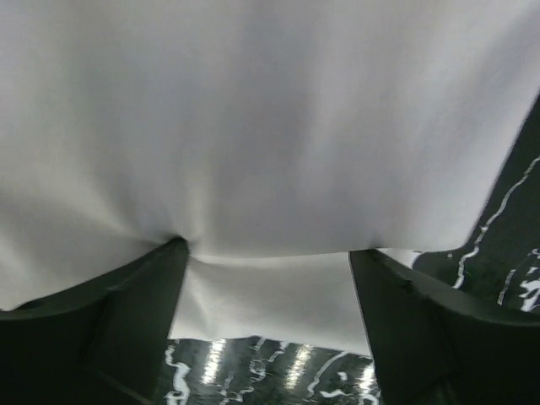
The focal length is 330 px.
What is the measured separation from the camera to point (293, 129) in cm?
13.5

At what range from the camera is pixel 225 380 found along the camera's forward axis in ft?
0.70

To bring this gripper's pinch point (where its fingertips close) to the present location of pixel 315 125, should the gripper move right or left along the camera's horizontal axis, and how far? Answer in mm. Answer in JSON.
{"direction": "right", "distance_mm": 20}

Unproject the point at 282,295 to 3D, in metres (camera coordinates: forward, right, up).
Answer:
(0.180, 0.006, -0.049)

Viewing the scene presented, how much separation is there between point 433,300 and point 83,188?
0.441ft

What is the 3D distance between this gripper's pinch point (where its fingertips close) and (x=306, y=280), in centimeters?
4.0

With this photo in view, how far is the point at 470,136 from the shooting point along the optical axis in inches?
5.77

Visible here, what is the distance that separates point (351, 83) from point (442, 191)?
73mm

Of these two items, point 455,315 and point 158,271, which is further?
point 158,271

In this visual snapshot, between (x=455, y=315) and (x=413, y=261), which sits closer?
(x=455, y=315)

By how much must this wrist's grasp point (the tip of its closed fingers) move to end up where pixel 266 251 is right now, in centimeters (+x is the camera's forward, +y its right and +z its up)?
(0.9, -0.1, -0.3)

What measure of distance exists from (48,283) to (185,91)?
0.12 meters

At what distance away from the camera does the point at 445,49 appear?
0.13 metres

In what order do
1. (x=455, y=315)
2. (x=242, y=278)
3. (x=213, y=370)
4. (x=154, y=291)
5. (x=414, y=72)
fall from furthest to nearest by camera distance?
(x=213, y=370)
(x=242, y=278)
(x=414, y=72)
(x=154, y=291)
(x=455, y=315)

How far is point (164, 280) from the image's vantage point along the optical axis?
121mm

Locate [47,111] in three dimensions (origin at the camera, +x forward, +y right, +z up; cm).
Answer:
(12.0, -8.3, 3.5)

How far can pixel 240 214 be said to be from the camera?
149 mm

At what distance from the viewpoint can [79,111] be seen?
0.12 m

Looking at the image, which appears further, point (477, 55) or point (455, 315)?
point (477, 55)

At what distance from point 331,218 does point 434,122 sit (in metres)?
0.06

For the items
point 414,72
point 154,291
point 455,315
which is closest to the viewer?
point 455,315

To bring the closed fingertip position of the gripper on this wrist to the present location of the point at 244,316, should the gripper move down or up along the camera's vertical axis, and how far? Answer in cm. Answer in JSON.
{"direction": "down", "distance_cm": 4.3}

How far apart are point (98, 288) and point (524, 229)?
8.30 inches

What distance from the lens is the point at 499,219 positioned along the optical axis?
17.6 centimetres

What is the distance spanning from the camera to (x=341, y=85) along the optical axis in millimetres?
129

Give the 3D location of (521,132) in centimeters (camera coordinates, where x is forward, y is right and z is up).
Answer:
(15.2, 11.7, 3.4)

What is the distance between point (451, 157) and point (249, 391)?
19.2cm
